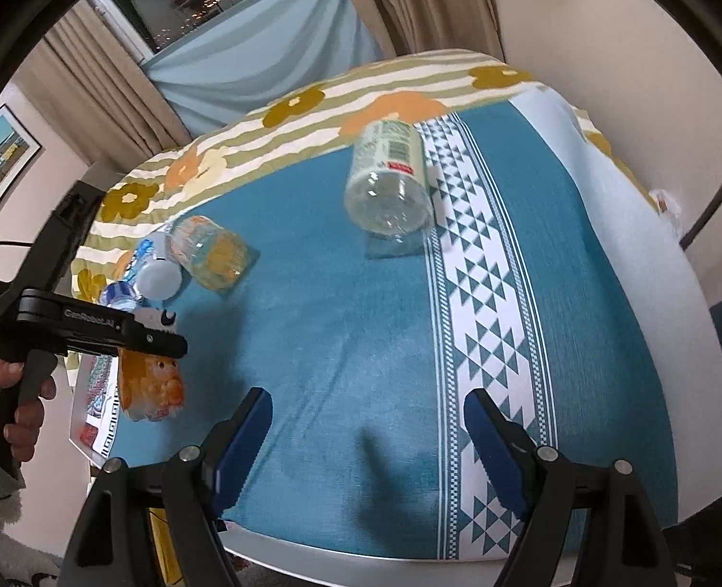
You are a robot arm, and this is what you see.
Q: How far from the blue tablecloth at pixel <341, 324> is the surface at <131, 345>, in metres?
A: Approximately 0.148 m.
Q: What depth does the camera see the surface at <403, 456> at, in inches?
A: 6.0 in from the camera.
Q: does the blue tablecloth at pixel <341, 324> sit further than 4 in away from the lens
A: Yes
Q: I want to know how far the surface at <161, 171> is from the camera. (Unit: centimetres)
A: 111.9 cm or so.
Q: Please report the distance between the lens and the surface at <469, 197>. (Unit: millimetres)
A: It's about 226 mm away.
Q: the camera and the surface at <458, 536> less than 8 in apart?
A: Yes
